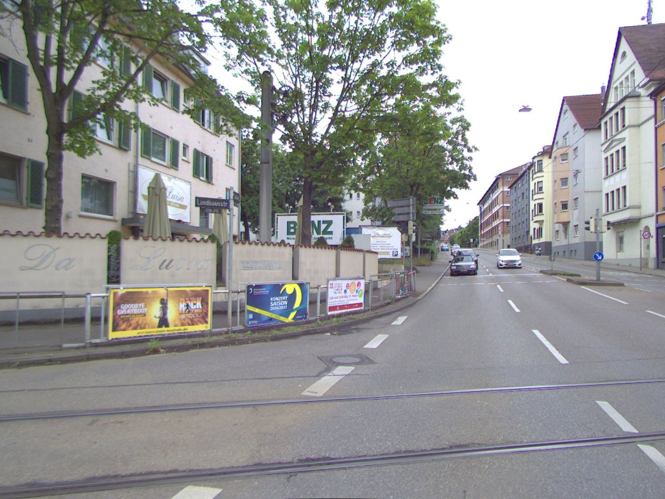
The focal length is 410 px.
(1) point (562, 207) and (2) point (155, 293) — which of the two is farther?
(1) point (562, 207)

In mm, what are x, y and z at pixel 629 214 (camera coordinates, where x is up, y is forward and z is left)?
(2823, 34580, -25204)

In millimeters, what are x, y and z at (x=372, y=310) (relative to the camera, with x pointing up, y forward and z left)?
(-1717, 11930, -1161)

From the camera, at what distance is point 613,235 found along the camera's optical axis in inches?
1533

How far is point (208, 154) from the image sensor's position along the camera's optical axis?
965 inches

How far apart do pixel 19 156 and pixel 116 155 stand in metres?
4.24

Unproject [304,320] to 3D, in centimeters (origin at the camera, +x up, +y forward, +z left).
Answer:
(-172, 1034, 72)

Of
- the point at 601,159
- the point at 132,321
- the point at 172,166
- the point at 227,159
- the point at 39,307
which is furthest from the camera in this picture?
the point at 601,159

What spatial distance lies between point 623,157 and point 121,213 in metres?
38.8

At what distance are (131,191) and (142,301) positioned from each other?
12404mm

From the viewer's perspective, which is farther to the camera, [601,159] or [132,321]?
[601,159]

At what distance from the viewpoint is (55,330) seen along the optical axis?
27.4 ft

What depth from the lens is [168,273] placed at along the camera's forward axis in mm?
10555

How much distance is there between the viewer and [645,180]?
33.0 meters

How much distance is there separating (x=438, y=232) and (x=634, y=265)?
99.6 feet

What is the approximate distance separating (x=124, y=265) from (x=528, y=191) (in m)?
75.0

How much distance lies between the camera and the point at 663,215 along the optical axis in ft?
101

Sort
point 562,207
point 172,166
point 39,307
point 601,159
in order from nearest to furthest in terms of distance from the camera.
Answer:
1. point 39,307
2. point 172,166
3. point 601,159
4. point 562,207

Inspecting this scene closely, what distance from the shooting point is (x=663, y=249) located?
1220 inches

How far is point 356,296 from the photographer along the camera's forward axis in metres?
12.0

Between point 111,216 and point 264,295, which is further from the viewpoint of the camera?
point 111,216

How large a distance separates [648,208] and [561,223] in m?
21.3

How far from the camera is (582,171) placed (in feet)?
154
